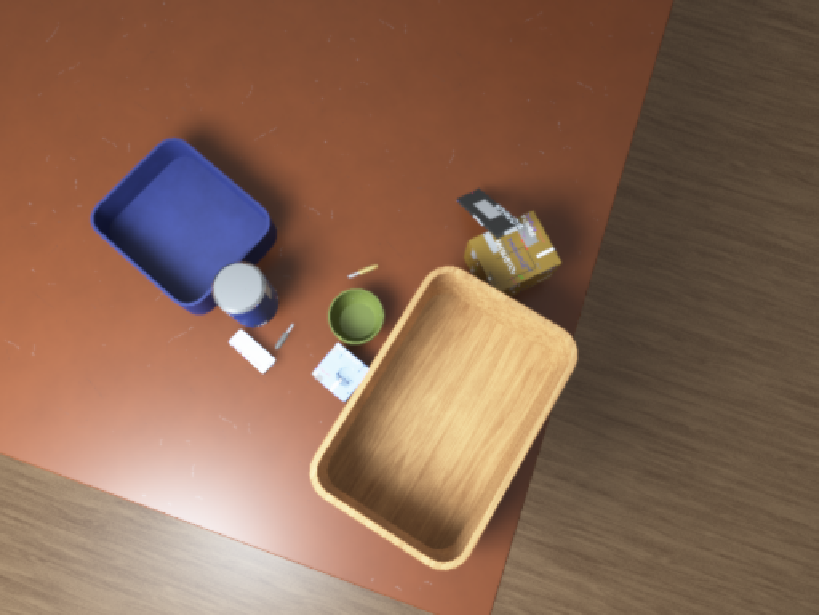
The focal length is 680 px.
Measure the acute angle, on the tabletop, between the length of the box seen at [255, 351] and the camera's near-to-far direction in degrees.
51
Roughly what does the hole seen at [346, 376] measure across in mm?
29
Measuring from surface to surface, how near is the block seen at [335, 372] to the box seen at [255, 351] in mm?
62
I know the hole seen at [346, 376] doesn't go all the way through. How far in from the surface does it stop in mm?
8
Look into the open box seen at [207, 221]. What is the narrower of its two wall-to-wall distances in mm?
180
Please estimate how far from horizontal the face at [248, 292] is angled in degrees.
0
